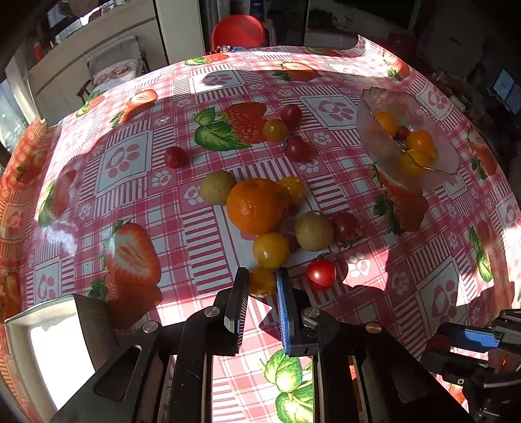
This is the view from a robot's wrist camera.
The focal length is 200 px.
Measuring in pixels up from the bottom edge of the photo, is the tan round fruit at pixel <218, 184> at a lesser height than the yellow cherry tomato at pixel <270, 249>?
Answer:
no
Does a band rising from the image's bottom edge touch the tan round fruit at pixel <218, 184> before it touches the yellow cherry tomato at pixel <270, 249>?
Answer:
no
